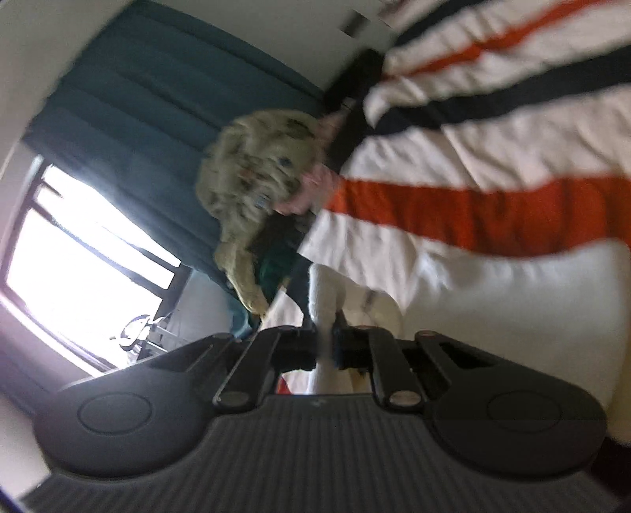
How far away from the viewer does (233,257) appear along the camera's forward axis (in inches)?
54.17

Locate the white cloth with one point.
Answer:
(325, 292)

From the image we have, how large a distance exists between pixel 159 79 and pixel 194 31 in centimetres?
45.3

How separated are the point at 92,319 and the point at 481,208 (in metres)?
2.185

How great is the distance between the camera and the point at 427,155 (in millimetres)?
439

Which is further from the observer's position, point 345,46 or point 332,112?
point 332,112

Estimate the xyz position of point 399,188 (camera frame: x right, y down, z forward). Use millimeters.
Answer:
(135, -100, 475)

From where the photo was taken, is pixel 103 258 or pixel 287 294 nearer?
pixel 287 294

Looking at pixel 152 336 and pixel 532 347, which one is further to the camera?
pixel 152 336

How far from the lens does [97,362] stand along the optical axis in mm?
1477

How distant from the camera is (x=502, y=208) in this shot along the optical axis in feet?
0.889

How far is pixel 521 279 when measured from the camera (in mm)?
213

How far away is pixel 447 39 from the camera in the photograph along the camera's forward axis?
0.520 m

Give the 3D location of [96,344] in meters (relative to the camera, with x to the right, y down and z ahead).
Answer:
(-1.544, 0.665, 1.512)

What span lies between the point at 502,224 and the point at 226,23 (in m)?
2.050

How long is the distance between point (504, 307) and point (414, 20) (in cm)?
84.6

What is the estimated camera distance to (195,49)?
1511 millimetres

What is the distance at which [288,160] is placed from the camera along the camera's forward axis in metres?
1.273
